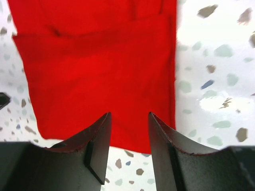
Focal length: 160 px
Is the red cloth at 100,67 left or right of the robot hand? Left.
